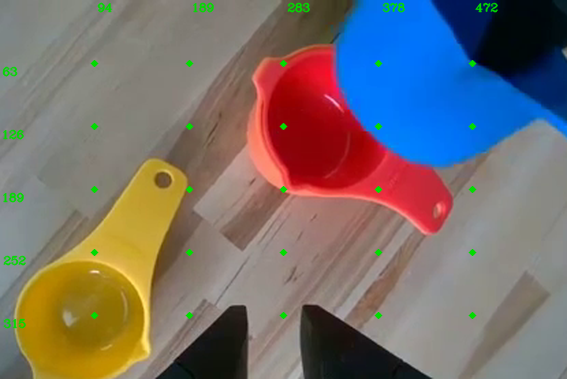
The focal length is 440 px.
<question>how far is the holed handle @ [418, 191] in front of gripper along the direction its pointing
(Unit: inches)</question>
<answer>6.5</answer>
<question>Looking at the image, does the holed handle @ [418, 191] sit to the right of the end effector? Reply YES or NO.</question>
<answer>YES.</answer>
